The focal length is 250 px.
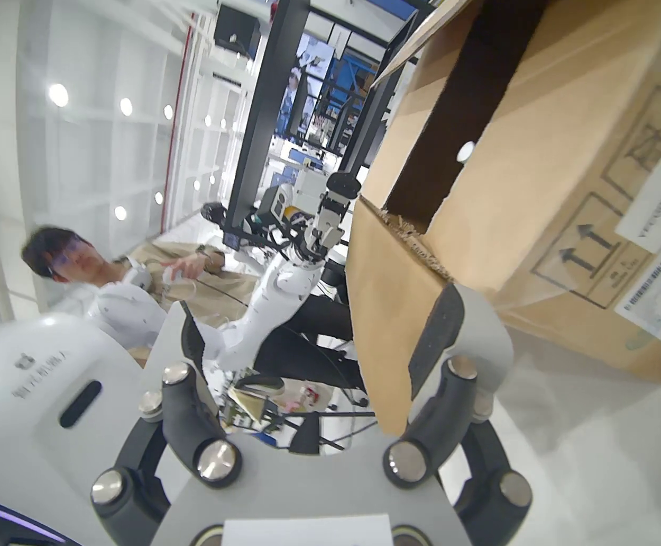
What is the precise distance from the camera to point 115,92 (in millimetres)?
3384

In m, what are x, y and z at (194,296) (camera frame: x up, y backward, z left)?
(-0.095, -0.910, 0.501)

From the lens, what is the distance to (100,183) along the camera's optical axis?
3.733 m

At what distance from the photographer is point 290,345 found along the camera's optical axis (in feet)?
3.168

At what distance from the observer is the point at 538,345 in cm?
23.5

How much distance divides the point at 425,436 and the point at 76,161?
5.005 m

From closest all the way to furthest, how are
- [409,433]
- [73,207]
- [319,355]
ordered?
[409,433]
[319,355]
[73,207]

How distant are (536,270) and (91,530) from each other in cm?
47.6

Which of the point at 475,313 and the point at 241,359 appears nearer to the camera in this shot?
the point at 475,313

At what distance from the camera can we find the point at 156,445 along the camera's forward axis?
72mm

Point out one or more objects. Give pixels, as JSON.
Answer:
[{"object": "white label", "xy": [646, 206]}]

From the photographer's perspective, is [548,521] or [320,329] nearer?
[548,521]

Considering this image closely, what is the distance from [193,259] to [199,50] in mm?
4937

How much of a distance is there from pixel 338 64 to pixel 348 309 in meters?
2.832

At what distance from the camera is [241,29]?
2675 millimetres

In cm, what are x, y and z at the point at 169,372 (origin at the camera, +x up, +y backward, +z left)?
(-3.1, -7.6, 5.0)

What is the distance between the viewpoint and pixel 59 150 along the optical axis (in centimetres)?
292.9

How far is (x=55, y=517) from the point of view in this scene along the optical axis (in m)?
0.225
